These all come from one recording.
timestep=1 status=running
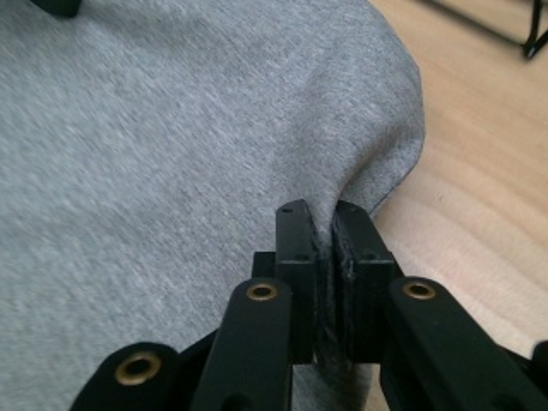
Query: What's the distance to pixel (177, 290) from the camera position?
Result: ~119 mm.
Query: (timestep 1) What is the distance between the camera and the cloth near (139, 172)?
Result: ~150 mm.
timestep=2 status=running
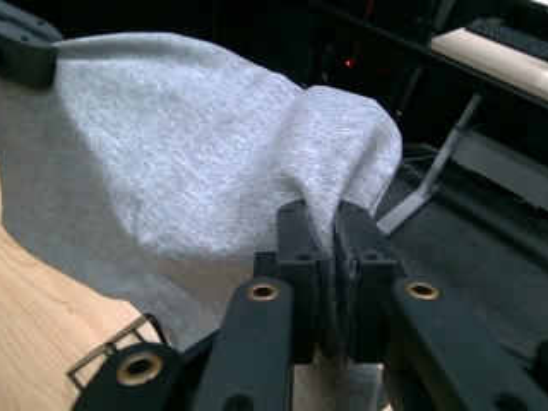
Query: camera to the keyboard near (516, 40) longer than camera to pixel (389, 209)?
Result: Nope.
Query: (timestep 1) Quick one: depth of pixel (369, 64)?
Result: ~129 mm.
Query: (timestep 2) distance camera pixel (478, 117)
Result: ~1511 mm.
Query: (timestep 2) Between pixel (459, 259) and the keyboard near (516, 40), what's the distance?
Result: ~803 mm.
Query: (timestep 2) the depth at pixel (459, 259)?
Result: ~1454 mm.
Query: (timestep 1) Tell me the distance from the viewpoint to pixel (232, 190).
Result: ~138 mm.
